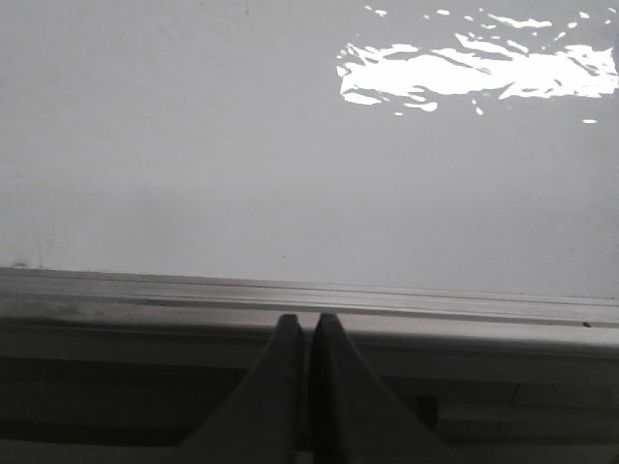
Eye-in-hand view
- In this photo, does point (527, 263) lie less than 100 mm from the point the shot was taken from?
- Nope.
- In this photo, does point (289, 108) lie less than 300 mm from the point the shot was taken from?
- Yep.
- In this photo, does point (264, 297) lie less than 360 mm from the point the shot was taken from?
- Yep.
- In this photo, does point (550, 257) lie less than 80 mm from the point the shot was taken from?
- Nope.
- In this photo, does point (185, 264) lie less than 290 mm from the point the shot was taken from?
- Yep.
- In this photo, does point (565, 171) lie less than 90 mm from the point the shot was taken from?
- Nope.
